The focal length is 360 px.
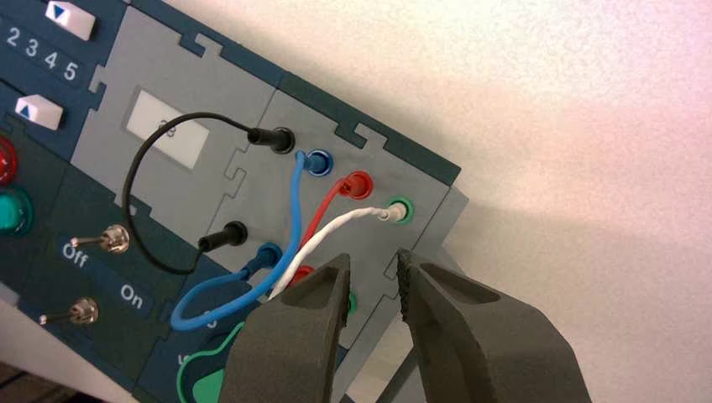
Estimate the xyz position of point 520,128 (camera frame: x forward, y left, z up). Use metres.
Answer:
(0.242, -0.113, 0.048)

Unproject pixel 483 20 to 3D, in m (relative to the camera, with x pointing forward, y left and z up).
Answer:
(0.241, -0.087, 0.122)

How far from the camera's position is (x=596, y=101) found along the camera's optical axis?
23.2 cm

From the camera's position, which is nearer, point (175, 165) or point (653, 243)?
point (175, 165)

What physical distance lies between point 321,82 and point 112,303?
0.200 m

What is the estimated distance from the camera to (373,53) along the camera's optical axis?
25.6 cm

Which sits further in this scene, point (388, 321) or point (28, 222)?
point (28, 222)

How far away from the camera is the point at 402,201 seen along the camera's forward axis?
173 millimetres

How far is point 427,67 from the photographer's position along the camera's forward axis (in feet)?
0.819

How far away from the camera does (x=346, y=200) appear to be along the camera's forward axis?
0.179 m

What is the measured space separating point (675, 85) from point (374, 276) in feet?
0.743

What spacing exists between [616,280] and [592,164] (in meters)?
0.080

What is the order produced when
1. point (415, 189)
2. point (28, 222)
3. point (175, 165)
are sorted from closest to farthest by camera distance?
1. point (415, 189)
2. point (175, 165)
3. point (28, 222)

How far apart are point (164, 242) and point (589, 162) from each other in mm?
272

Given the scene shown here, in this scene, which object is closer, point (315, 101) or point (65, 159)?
point (315, 101)

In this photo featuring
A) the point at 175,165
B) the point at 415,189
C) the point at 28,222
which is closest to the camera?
the point at 415,189

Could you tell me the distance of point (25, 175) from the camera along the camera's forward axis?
0.724 ft

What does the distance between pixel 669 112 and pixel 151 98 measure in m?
0.315

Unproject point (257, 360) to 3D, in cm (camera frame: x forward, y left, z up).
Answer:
(6.9, 1.9, -3.1)

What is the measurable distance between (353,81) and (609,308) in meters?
0.237

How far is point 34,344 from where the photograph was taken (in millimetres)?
349

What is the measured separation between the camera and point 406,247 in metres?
0.176

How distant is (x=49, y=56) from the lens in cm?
20.8
